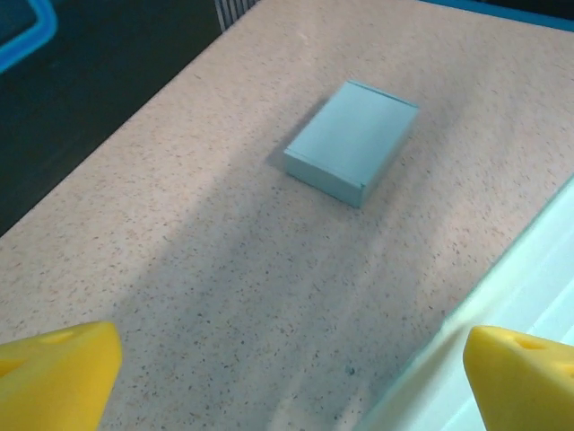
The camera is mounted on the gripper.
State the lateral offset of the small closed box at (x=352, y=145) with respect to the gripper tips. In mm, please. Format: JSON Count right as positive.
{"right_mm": 68}

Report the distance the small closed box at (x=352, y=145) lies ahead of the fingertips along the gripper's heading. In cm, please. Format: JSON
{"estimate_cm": 33.1}

